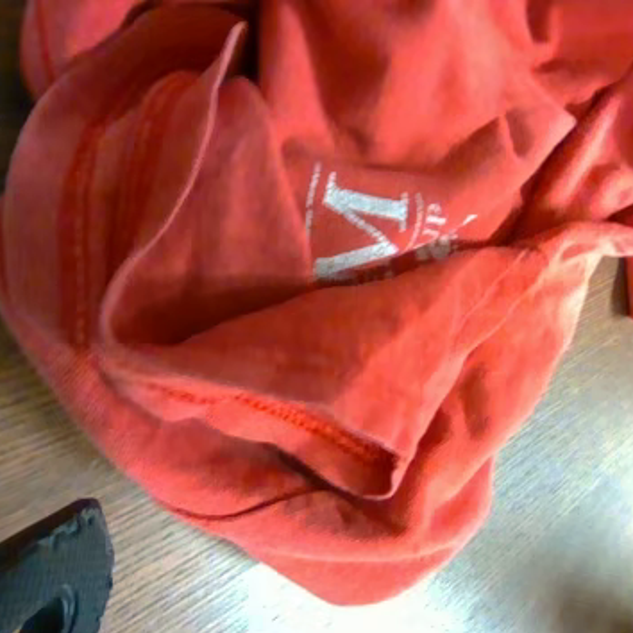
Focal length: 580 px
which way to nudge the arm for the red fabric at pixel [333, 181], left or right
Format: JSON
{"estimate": "left"}
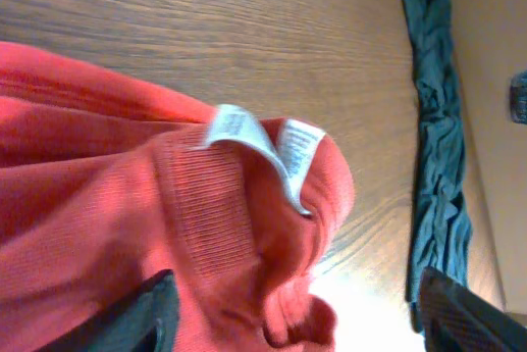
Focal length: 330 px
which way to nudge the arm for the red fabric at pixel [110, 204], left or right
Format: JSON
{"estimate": "left"}
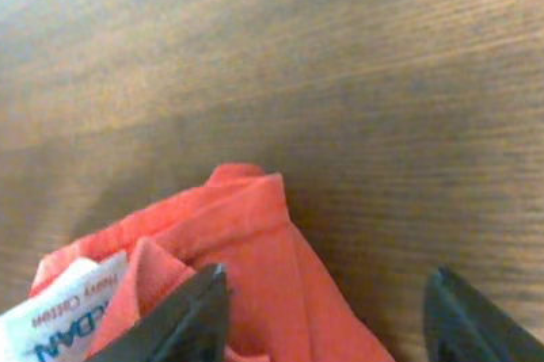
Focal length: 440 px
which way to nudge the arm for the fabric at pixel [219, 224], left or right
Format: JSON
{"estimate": "left"}
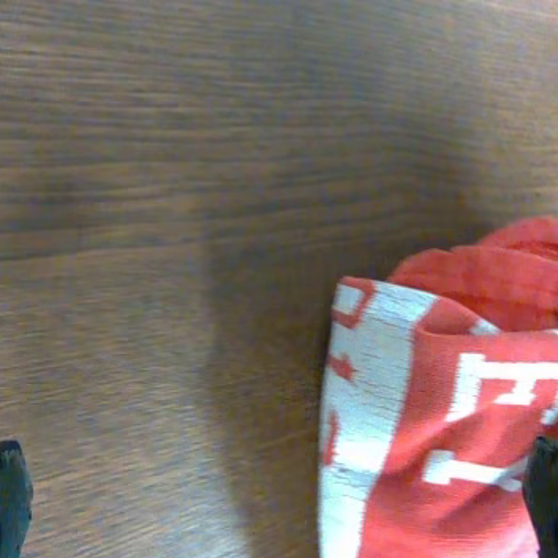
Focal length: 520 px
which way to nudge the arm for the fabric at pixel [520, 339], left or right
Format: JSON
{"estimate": "right"}
